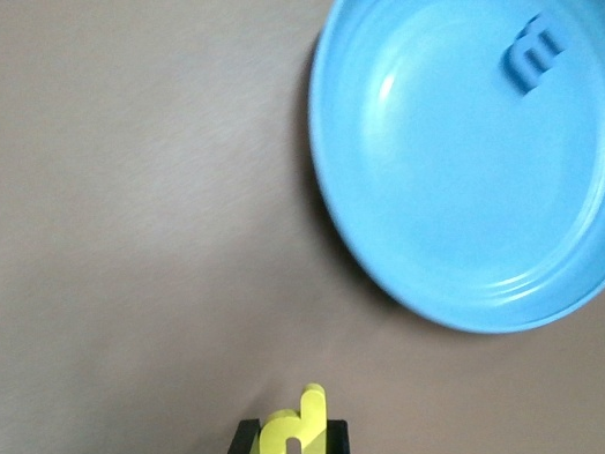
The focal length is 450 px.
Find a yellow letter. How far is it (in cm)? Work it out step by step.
Location: (305, 424)
Edges: (261, 434), (326, 434)
Apparent size = 326 − 261 = 65 px
True size ≈ 2.1 cm
Depth = focal length × true size / apparent size = 450 × 2.1 / 65 = 14.5 cm
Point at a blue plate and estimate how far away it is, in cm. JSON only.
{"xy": [490, 135], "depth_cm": 22.9}
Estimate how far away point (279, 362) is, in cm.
21.2
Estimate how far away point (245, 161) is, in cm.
20.0
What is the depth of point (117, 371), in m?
0.193
